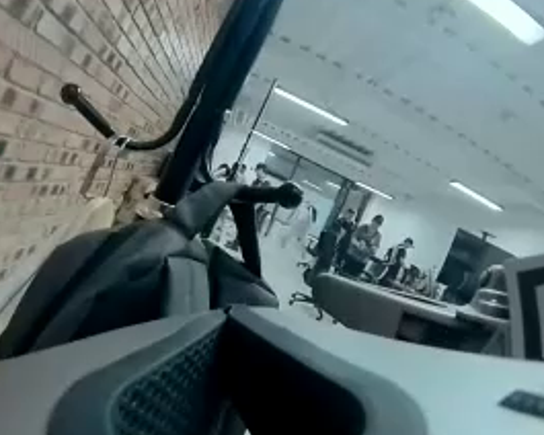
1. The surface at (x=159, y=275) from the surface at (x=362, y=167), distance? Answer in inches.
191.3
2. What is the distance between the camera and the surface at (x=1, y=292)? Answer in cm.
77.1
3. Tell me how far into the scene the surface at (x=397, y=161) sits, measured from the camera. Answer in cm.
480.7
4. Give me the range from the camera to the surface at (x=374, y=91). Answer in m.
3.524
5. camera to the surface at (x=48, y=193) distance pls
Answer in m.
0.818
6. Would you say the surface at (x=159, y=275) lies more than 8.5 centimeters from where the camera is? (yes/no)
Yes
